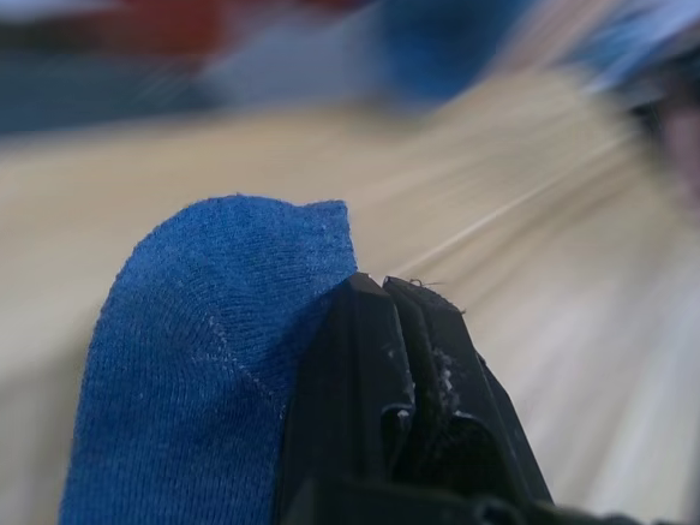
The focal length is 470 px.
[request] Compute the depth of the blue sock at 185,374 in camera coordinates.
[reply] Roughly 8.2cm from the viewpoint.
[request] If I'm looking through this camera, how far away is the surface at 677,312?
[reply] Maybe 27.3cm.
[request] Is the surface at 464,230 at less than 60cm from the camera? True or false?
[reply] true
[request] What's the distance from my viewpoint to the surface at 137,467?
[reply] I'd say 7.5cm.
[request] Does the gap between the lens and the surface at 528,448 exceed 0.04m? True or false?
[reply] true
